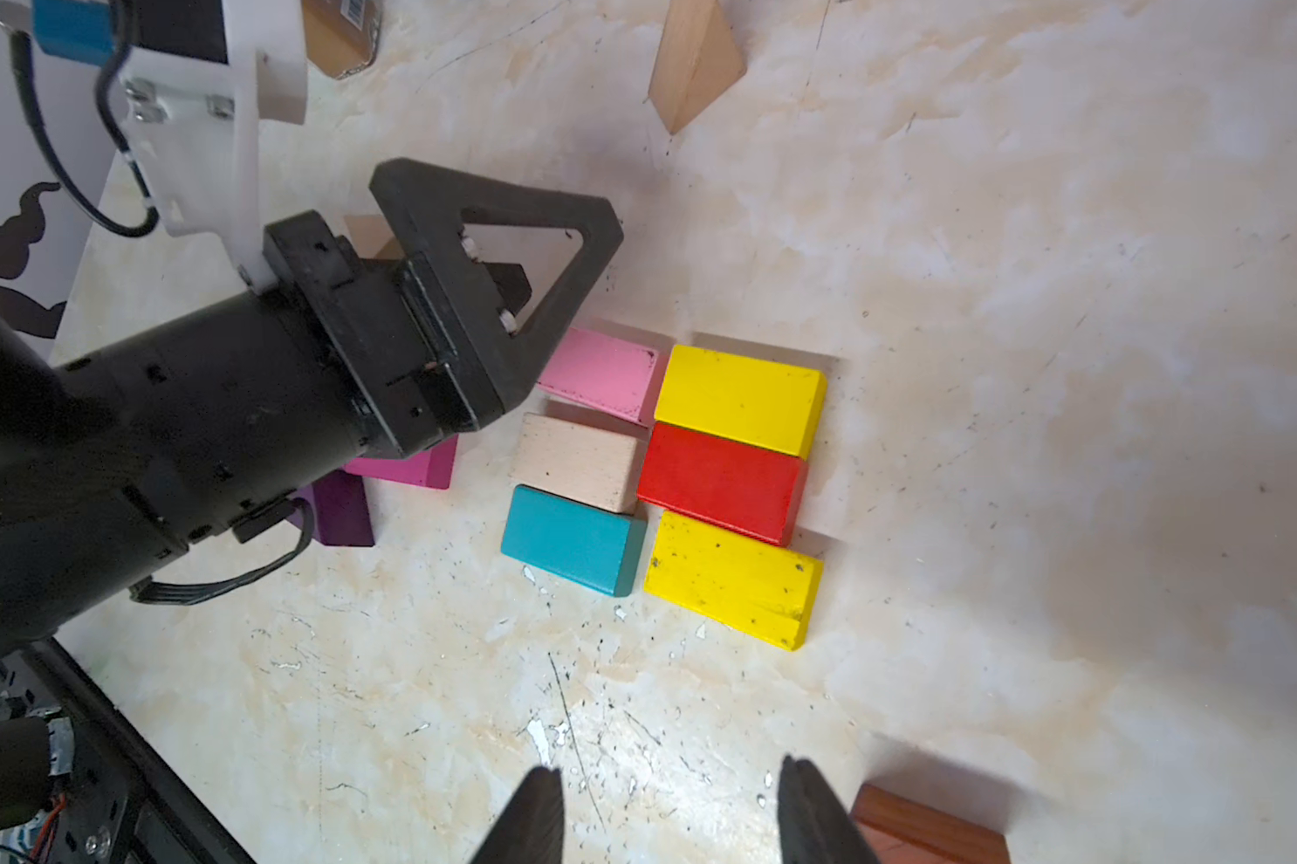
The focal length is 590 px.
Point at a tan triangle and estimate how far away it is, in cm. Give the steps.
Pixel: (692, 49)
Opposite edges: (660, 40), (744, 60)
Size in pixels = sqrt((744 - 660)**2 + (60 - 40)**2) = 86 px
Real size ~ 3.7 cm
Depth = focal length * real size / size in pixels = 590 * 3.7 / 86 = 25.4 cm
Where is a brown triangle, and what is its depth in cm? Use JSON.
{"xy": [933, 849], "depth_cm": 16.4}
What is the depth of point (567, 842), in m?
0.241
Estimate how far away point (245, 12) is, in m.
0.170
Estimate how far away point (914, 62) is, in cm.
22.9
